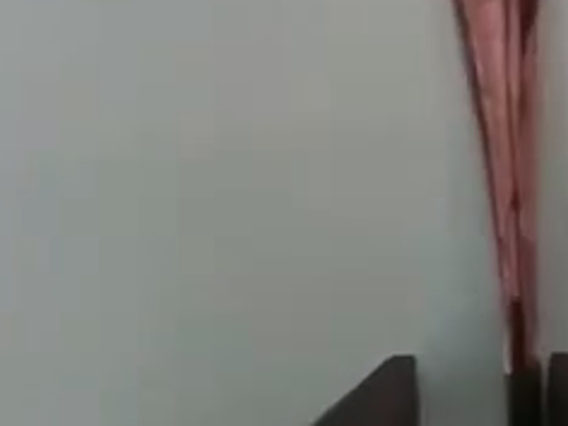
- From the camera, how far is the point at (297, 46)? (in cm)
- 11.7 centimeters
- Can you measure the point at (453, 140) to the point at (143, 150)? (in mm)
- 45 millimeters
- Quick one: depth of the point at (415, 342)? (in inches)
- 4.2 inches
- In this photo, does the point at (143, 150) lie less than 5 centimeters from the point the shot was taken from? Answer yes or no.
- no
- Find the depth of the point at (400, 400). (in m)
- 0.088 meters
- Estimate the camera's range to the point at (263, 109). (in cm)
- 11.6 centimeters
